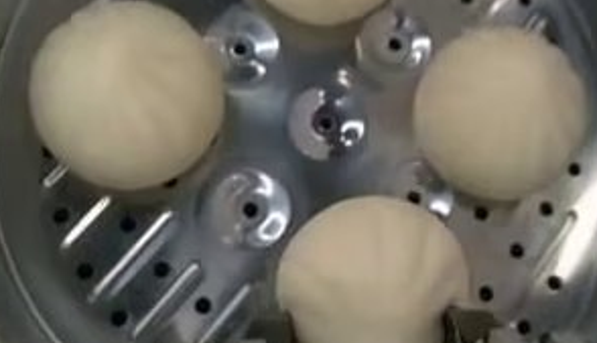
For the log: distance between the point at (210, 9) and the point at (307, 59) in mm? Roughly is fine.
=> 50 mm
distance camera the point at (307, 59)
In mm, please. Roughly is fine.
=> 306 mm
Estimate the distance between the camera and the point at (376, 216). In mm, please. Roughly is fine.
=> 240 mm
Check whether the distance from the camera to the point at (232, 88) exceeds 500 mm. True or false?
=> false
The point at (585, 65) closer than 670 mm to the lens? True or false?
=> true
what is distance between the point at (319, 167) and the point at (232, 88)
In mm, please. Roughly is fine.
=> 53 mm
